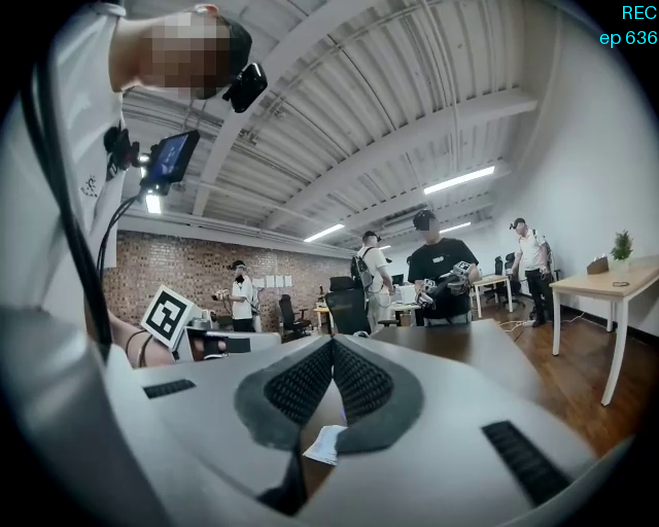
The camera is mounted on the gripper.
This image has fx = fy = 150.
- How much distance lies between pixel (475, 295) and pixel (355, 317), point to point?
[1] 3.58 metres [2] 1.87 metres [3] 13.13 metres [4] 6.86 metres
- 1
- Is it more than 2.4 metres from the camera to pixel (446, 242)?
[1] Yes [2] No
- 2
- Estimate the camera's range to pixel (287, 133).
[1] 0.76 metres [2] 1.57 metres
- 2
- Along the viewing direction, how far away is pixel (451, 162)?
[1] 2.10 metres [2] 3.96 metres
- 1
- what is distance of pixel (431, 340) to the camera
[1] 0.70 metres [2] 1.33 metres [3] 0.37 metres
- 1
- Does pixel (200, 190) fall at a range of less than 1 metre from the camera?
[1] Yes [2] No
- 2
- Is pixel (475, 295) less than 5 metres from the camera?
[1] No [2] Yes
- 2
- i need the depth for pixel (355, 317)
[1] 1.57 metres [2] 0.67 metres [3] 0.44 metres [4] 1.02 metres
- 1
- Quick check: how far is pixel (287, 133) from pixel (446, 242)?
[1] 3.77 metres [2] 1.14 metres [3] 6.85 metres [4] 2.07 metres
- 4
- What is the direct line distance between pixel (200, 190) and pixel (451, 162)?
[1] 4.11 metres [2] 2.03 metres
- 1
